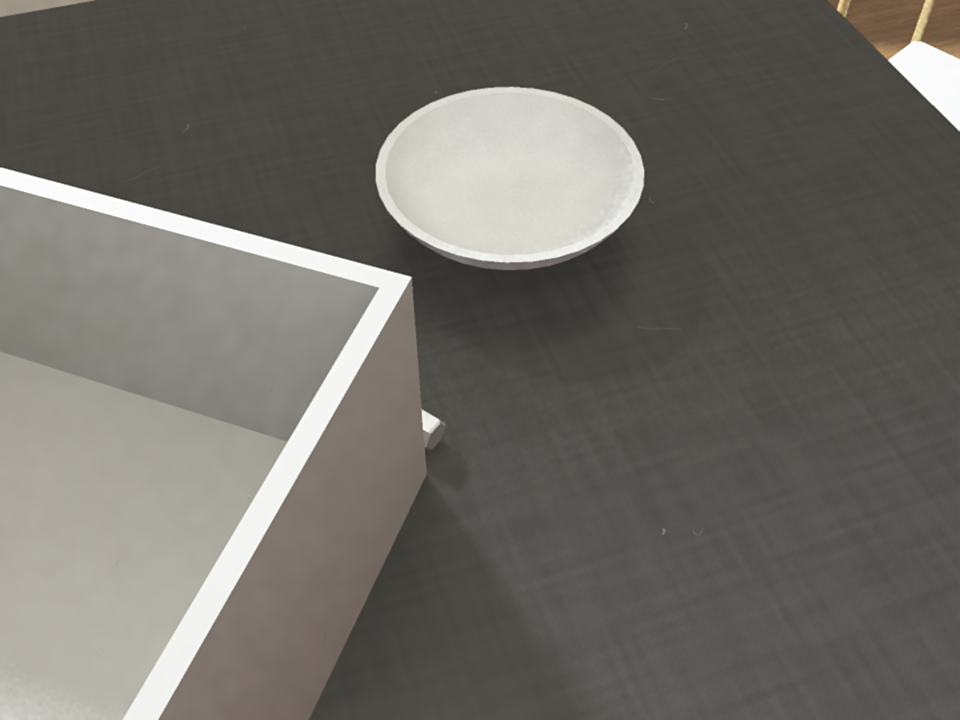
Q1. So how far away from us is point (x=395, y=151) in this picture? [centimetres] Digits only.
A1. 33.9

Q2. what's the real distance the bowl at (x=509, y=177) to point (x=519, y=293)
[centimetres] Digits only.
A2. 5.0

Q3. What depth would a depth sensor at the camera report for the bowl at (x=509, y=177)? [centimetres] Digits only.
A3. 35.2

Q4. Would you say point (x=193, y=333) is behind point (x=354, y=367), depth-wise, from the camera's view?
A4. yes

